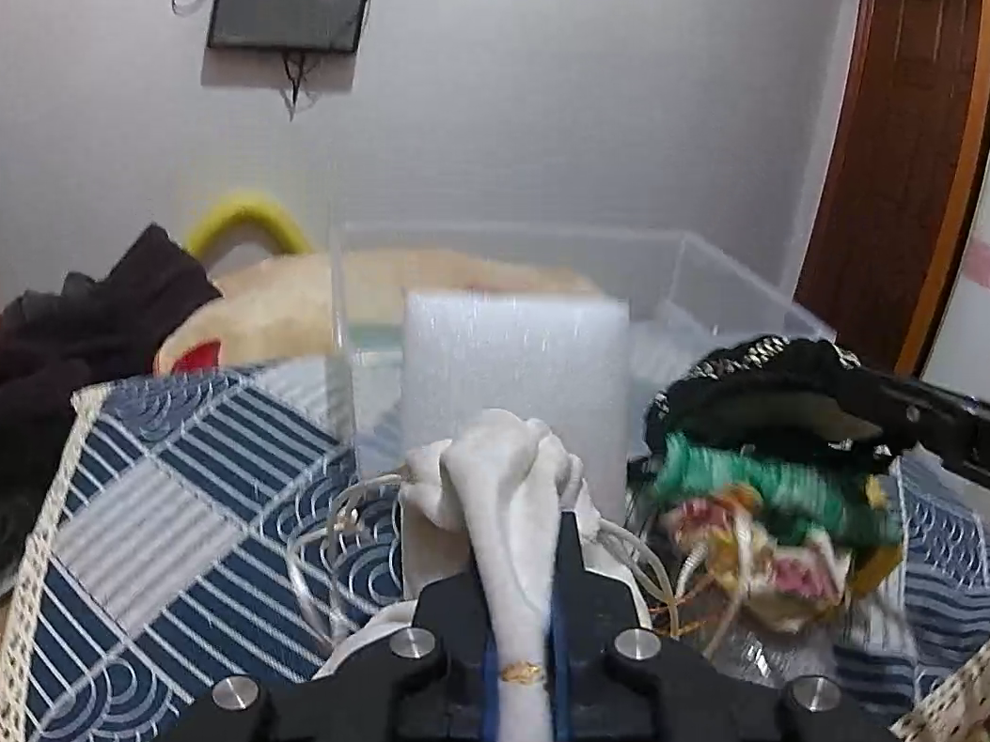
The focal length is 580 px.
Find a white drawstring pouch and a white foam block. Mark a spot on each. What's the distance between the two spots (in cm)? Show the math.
White drawstring pouch: pixel (493, 489), depth ≈ 11.1 cm
White foam block: pixel (535, 358), depth ≈ 18.7 cm
Offset across the image ≈ 3.1 cm
Depth offset = 18.7 - 11.1 = 7.6 cm
Distance = sqrt(offset across the image^2 + depth offset^2) = sqrt(3.1^2 + 7.6^2) = 8.2 cm
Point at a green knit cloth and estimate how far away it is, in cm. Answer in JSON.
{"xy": [801, 498], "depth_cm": 18.6}
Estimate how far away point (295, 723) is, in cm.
6.6
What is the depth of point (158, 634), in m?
0.162
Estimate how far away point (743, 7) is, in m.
1.608
